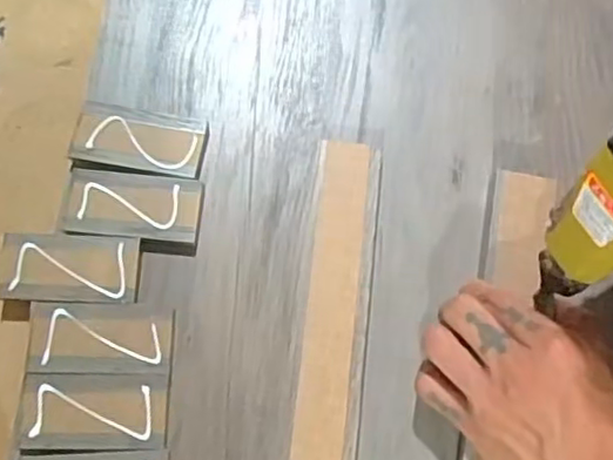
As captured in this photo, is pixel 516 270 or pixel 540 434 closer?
pixel 540 434

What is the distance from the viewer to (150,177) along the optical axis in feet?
1.426

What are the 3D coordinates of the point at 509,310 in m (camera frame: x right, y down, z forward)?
(0.104, 0.041, 0.368)

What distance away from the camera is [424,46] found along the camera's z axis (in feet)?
1.575

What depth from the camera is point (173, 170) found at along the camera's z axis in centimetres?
43.7

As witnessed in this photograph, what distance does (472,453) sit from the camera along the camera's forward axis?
14.70 inches

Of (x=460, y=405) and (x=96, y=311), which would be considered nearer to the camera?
(x=460, y=405)

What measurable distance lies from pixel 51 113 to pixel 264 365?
0.214m

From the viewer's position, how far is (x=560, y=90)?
0.466 meters

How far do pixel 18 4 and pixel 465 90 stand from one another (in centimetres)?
31.1

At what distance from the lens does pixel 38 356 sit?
400 mm

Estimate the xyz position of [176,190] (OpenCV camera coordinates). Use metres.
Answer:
(-0.079, -0.024, 0.431)

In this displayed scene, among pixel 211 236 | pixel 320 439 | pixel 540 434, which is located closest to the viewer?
pixel 540 434

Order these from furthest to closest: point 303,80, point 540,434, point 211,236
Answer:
point 303,80, point 211,236, point 540,434

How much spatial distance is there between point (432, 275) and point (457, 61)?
0.487 feet

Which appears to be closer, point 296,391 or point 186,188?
point 296,391

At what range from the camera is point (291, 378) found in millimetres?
409

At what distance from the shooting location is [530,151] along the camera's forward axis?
0.454 meters

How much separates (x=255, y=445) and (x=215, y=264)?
0.106 meters

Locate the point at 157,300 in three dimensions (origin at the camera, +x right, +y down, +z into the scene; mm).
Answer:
(-86, 41, 414)

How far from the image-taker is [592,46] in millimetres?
478

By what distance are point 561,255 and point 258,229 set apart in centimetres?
17.8

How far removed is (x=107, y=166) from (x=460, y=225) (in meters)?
0.220
